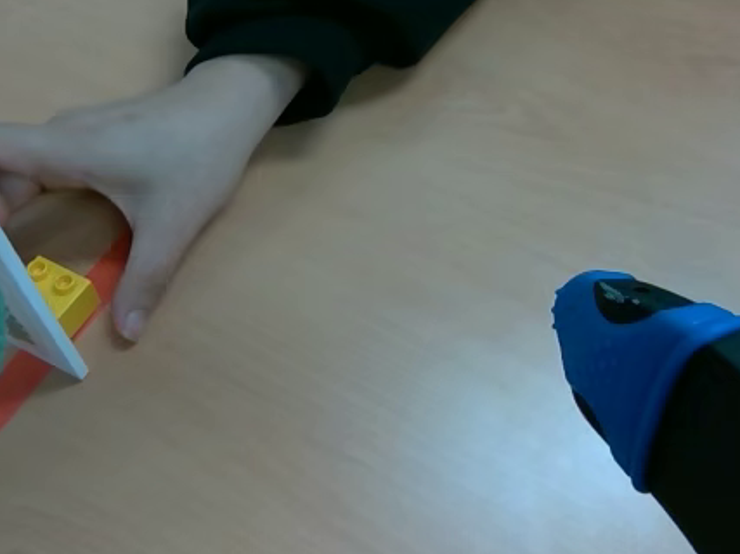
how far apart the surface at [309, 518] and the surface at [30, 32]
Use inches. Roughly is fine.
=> Roughly 14 inches
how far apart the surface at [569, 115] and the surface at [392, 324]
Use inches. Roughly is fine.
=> Roughly 7 inches
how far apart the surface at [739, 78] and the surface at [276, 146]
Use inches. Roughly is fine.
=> Roughly 12 inches
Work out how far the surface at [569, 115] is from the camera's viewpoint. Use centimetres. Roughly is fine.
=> Roughly 42 centimetres
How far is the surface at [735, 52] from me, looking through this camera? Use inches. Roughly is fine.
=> Roughly 18 inches
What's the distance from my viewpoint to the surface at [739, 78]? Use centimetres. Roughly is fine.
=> Roughly 44 centimetres
